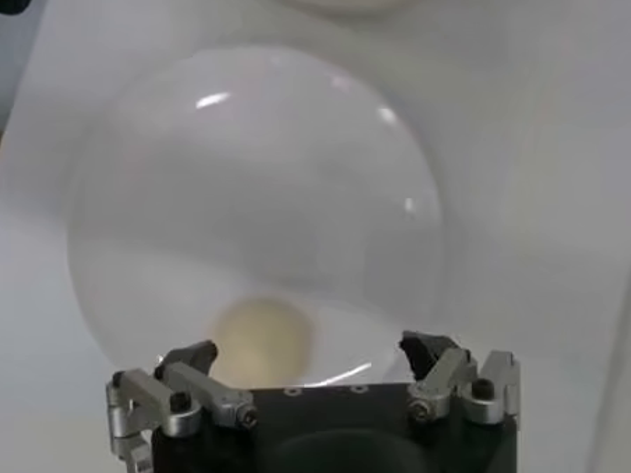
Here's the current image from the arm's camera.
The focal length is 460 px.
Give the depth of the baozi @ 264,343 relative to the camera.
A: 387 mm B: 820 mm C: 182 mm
A
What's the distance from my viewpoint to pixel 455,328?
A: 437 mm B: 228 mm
A
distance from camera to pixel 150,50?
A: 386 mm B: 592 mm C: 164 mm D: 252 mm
A
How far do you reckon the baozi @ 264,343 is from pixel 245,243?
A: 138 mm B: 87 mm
B
